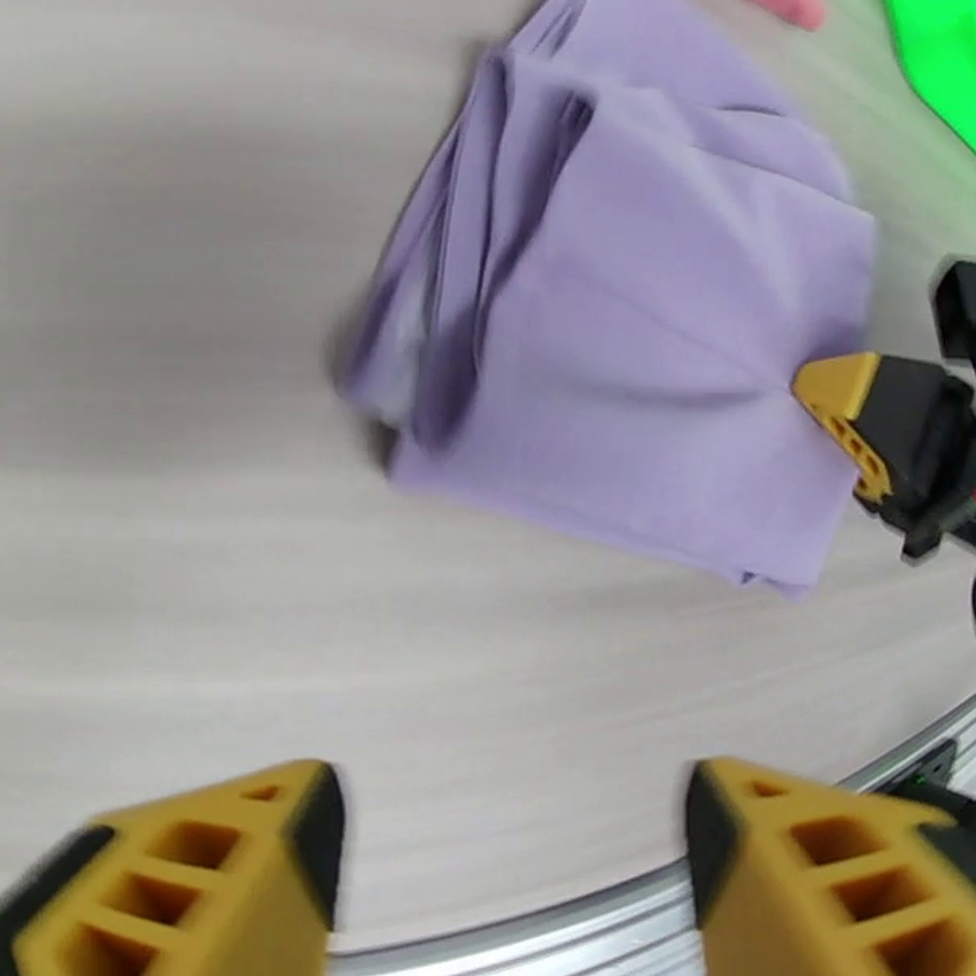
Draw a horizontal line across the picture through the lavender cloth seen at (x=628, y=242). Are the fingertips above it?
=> No.
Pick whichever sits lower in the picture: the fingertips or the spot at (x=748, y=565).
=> In the picture, the fingertips appear lower than the spot at (x=748, y=565).
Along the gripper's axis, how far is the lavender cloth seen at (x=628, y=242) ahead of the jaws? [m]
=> Around 0.206 metres to go.
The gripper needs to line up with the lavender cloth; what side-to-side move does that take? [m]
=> 0.052 metres to the right, approximately.
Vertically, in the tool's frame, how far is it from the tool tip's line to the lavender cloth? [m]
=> It's 0.051 metres up.
